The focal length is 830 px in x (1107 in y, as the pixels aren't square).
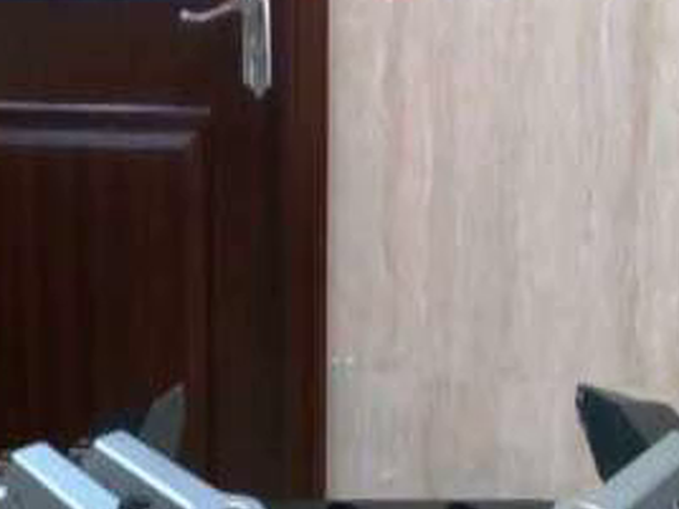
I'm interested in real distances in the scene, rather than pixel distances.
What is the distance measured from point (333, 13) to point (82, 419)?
65.6cm

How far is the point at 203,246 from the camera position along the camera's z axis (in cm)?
130.6

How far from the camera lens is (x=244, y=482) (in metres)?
1.365

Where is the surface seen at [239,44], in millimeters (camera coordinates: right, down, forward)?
(-149, -240, 1242)

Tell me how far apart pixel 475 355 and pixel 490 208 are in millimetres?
160

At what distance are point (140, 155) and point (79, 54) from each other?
5.89 inches

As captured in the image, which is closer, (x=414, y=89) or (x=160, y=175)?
(x=414, y=89)

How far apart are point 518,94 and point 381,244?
0.805ft

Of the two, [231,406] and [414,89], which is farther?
[231,406]

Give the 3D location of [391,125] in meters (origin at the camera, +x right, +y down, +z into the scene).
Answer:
(0.074, -0.136, 1.148)

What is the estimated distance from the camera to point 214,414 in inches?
53.33

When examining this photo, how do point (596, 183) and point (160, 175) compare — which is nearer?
point (596, 183)

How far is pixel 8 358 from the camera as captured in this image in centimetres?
137.1

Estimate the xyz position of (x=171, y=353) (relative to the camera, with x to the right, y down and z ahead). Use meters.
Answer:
(-0.266, 0.114, 1.344)

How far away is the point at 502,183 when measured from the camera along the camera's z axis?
45.24 inches

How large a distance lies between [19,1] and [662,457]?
50.15 inches

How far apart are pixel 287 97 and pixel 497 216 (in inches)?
12.48

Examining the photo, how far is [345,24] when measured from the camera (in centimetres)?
112.9

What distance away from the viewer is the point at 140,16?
4.103 ft

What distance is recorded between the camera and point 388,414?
1.222m

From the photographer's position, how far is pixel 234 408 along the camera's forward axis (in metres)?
1.349
